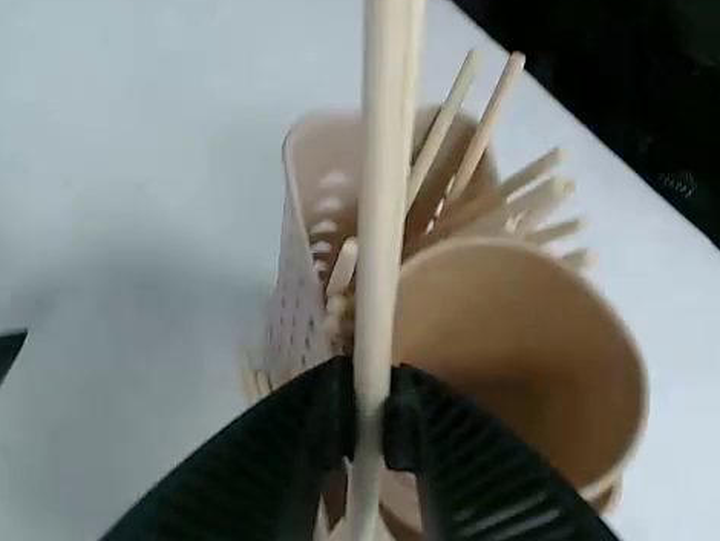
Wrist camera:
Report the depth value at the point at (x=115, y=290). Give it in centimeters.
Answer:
I'd say 37.6 centimeters.
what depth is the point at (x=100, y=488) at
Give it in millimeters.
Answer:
Roughly 325 millimeters from the viewpoint.
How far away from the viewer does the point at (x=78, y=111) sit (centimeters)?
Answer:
About 42.9 centimeters.
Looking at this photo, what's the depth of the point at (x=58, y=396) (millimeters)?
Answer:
Estimated at 344 millimeters.
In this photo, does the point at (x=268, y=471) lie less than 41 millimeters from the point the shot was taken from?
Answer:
No
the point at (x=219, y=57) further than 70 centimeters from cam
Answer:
No
